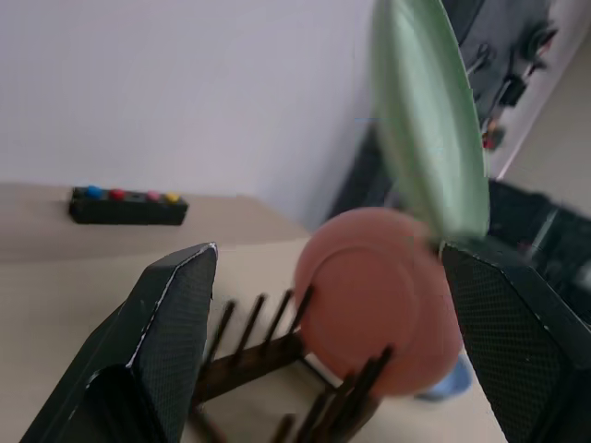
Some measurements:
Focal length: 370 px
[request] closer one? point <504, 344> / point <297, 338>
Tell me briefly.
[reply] Point <504, 344> is in front.
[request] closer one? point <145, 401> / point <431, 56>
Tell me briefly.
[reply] Point <145, 401> is in front.
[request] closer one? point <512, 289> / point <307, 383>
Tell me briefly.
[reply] Point <512, 289> is in front.
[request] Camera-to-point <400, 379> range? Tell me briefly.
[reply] Close to 0.291m.
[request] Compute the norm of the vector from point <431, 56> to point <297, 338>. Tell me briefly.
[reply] The distance is about 0.289m.
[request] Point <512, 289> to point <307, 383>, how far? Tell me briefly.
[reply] About 0.342m apart.
